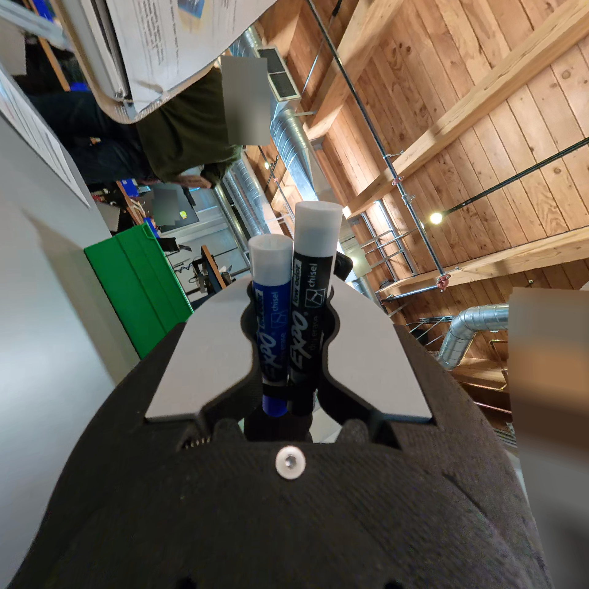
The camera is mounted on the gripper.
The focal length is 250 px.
Of the green bin located at [137, 286] and the blue marker located at [270, 321], the one nearer the lens is the blue marker.
The camera sees the black marker located at [310, 286] at a depth of 10.1 centimeters.
Between the blue marker located at [270, 321] and the black marker located at [310, 286], the distance is 2.6 centimeters.
